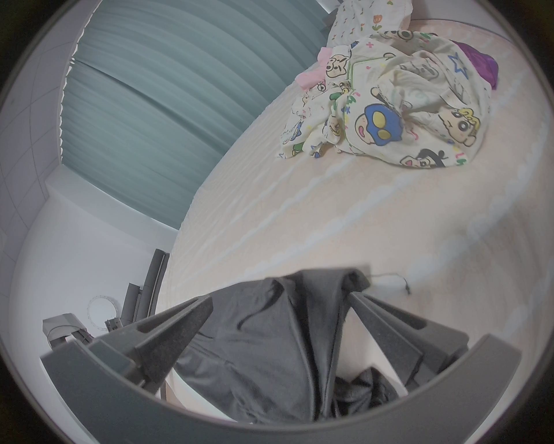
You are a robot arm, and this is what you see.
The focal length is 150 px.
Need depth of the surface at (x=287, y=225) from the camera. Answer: About 21.2 cm.
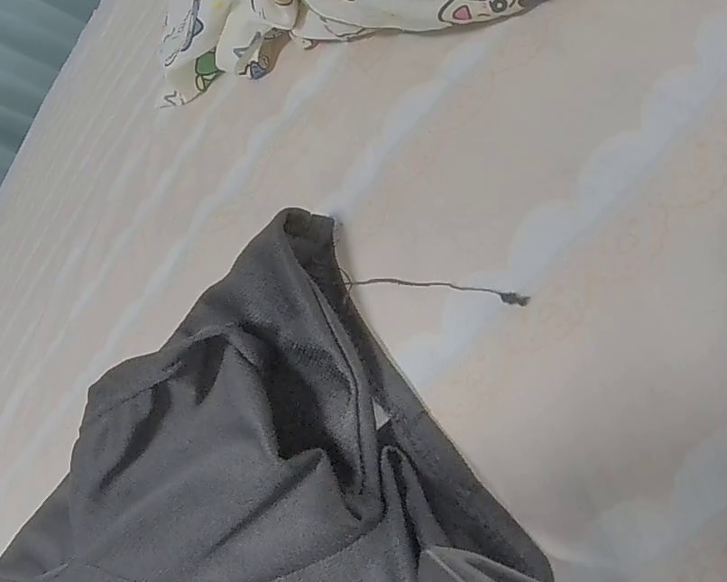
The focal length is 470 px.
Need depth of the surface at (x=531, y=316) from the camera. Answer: About 13.9 cm.
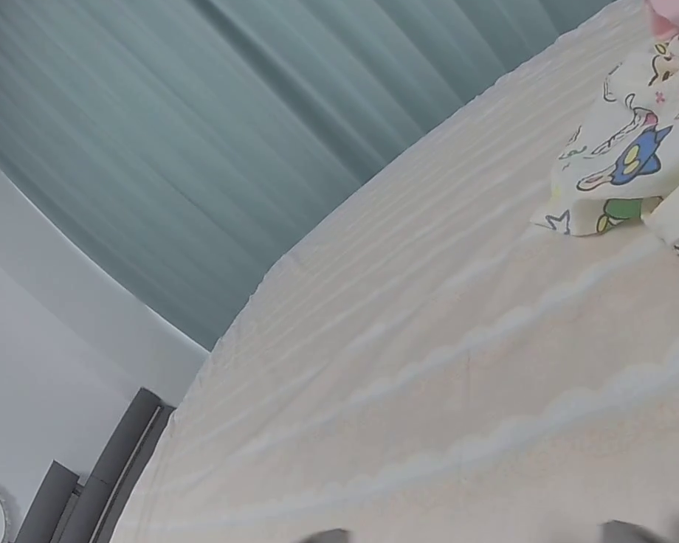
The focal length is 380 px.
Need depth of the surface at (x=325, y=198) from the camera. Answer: About 168.3 cm.
